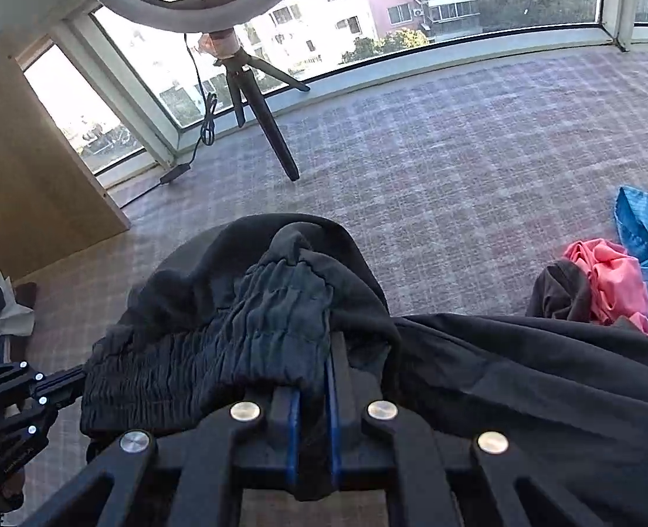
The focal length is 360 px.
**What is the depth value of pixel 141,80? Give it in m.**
approximately 0.481 metres

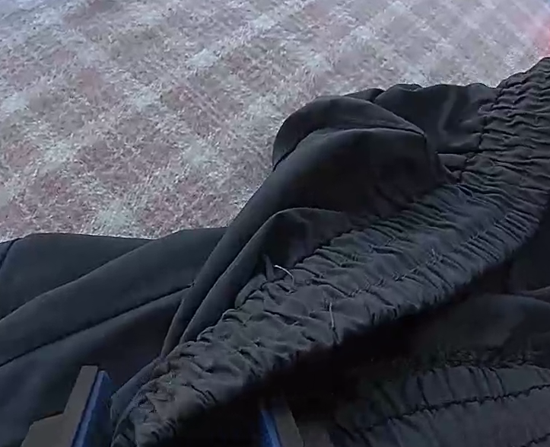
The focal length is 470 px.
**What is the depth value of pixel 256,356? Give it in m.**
approximately 0.104 metres

